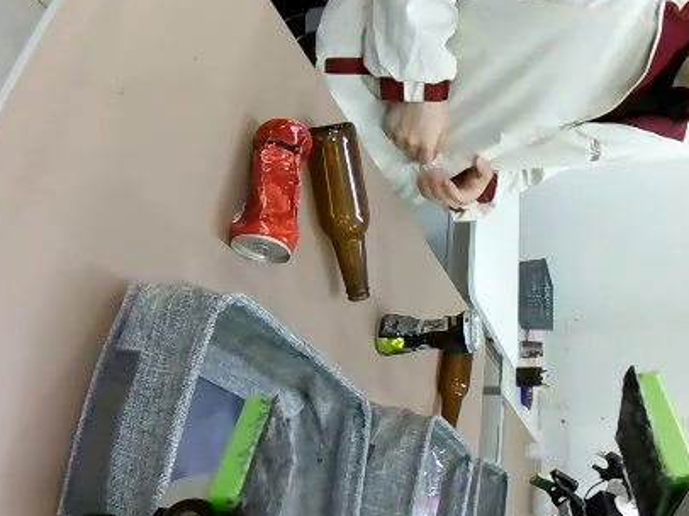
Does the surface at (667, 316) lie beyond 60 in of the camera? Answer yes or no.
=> Yes.
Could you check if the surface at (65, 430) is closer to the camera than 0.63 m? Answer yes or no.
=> Yes.
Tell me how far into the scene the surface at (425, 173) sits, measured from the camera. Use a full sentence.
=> From the viewpoint of this photo, the surface at (425, 173) is 934 mm away.
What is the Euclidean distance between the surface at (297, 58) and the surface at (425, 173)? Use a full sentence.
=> In the real scene, the surface at (297, 58) and the surface at (425, 173) are separated by 352 mm, point to point.
